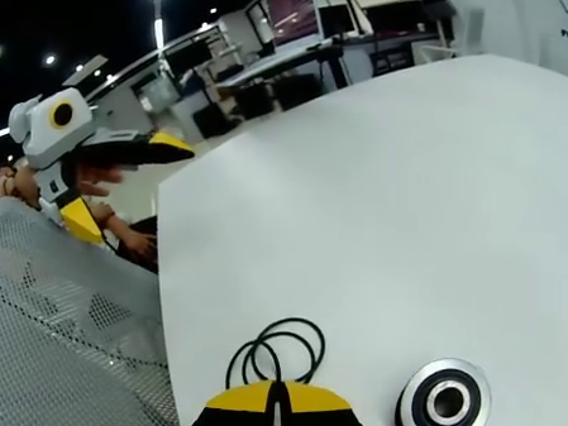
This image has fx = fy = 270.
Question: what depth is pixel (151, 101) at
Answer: 4.514 metres

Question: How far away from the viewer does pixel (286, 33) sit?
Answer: 0.654 metres

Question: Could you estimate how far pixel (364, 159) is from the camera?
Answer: 0.269 metres

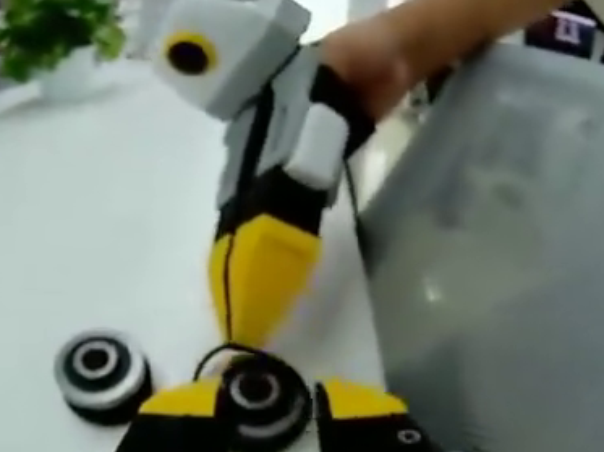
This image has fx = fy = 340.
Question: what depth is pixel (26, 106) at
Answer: 0.598 metres

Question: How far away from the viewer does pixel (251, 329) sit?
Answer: 0.123 metres

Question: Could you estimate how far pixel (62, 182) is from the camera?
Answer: 0.287 metres

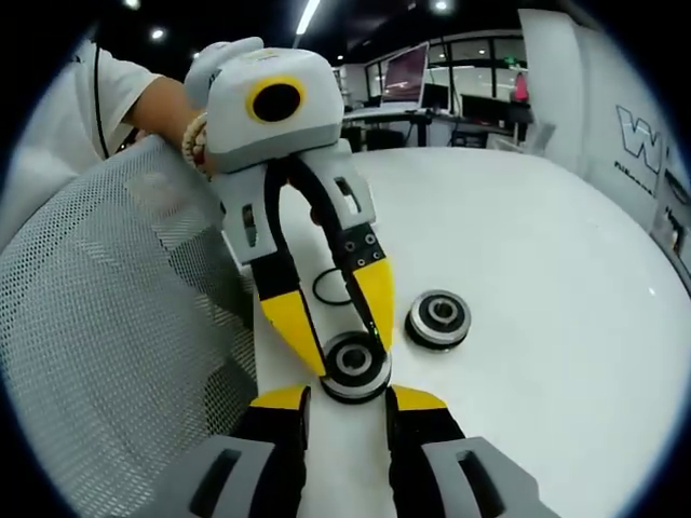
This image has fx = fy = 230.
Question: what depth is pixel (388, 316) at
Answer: 0.114 metres

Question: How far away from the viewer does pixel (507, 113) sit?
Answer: 1.433 metres

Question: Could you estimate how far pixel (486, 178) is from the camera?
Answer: 0.371 metres

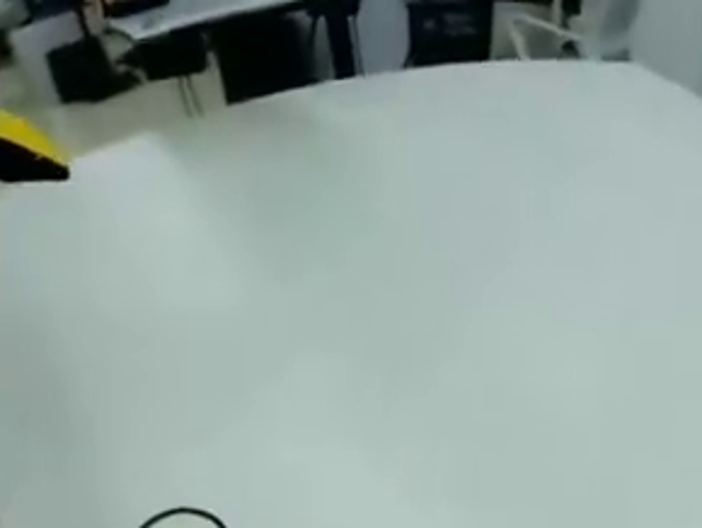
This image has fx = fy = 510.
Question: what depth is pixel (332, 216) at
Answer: 0.351 metres

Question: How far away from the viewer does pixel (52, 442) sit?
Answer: 0.201 metres

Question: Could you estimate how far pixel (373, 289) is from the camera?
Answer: 0.291 metres

